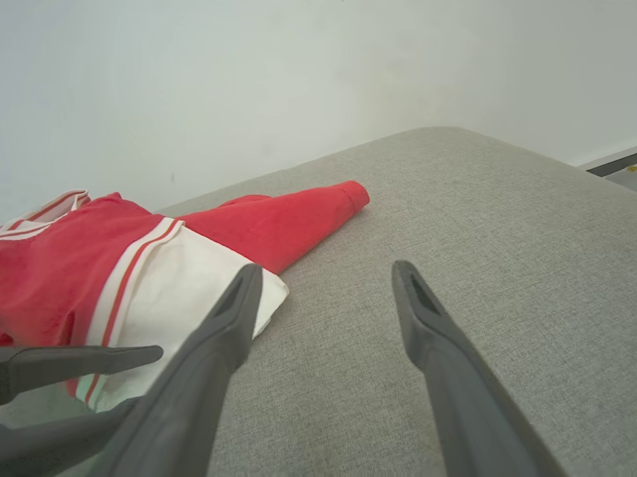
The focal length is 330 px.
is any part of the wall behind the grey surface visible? yes, a plain pale wall shows behind it.
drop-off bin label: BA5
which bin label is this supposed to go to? bin BA5
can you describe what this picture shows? a red and white garment lies crumpled on a grey surface against a pale wall, with dark grey gripper fingers reaching in from the bottom and left.
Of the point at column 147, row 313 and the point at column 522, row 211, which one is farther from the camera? the point at column 522, row 211
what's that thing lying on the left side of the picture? it's a red and white piece of clothing with striped trim.
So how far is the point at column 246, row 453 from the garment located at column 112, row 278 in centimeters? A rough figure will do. 14 centimetres
